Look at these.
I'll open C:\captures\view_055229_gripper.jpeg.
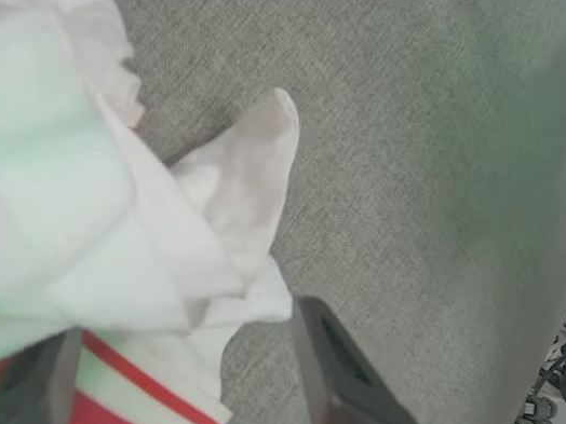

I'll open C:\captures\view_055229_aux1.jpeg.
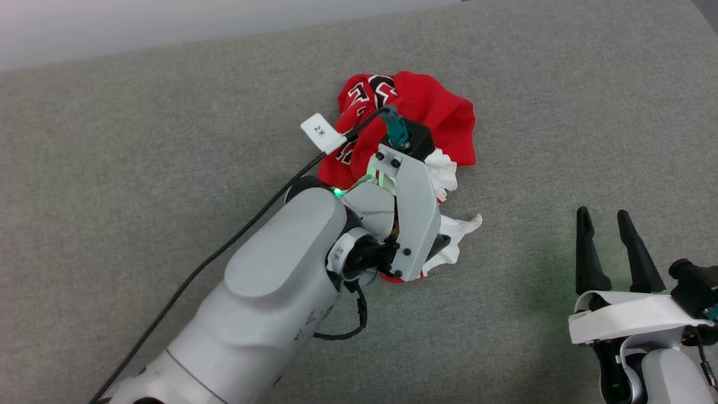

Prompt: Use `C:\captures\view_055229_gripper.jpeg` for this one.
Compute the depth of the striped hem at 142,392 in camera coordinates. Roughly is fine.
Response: 0.12 m

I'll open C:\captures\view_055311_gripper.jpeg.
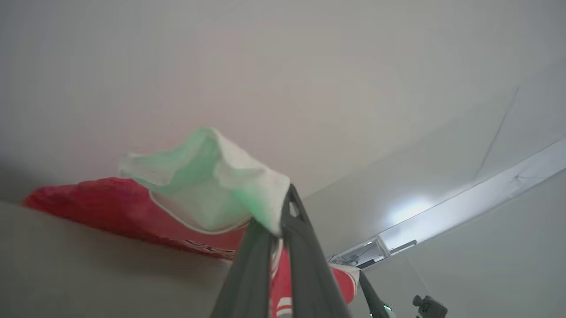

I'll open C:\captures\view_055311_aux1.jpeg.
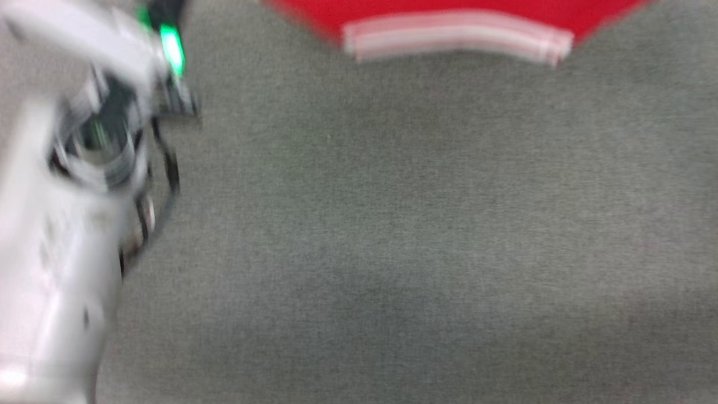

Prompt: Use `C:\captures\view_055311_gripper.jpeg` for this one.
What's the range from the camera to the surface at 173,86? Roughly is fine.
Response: 0.27 m

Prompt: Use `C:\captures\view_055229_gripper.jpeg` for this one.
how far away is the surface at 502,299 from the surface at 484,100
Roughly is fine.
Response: 0.08 m

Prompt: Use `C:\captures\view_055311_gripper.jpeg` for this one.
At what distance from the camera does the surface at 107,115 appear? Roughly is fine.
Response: 0.27 m

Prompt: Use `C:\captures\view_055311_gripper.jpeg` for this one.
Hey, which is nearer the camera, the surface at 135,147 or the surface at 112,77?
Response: the surface at 112,77

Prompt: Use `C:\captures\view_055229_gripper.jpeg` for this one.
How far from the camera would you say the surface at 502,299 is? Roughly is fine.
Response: 0.24 m

